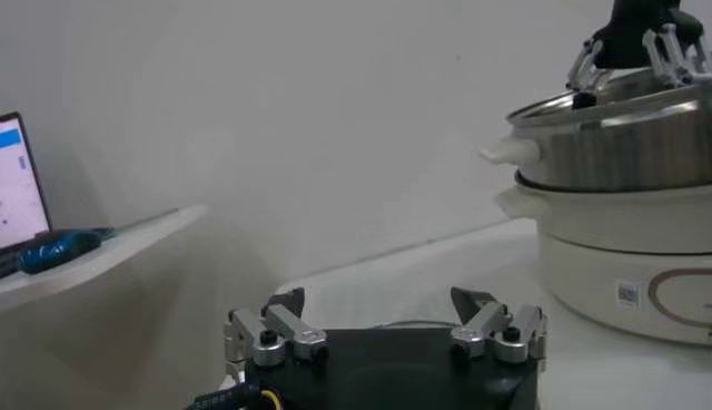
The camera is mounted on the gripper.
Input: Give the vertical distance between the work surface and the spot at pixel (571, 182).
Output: Approximately 0.153 meters.
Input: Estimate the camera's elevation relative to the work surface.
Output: Approximately 0.257 meters.
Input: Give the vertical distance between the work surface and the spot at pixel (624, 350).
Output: Approximately 0.000 meters.
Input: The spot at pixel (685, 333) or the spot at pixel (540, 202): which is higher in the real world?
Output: The spot at pixel (540, 202).
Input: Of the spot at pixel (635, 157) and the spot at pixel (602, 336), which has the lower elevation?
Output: The spot at pixel (602, 336).
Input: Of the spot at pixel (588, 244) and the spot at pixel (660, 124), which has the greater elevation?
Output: The spot at pixel (660, 124).
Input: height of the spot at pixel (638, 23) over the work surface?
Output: Approximately 0.271 meters.
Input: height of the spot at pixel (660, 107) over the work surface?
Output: Approximately 0.208 meters.
